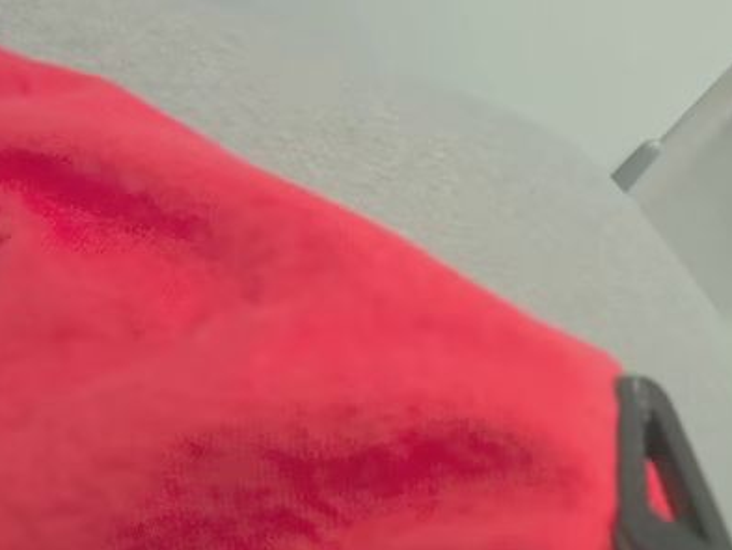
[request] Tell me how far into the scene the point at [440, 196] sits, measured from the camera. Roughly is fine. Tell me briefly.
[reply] Maybe 427mm.
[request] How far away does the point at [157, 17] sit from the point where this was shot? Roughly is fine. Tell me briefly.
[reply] Depth: 381mm.
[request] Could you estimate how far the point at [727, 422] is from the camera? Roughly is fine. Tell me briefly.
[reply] About 442mm from the camera.
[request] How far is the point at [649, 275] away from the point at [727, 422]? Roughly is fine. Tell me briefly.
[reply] ~111mm
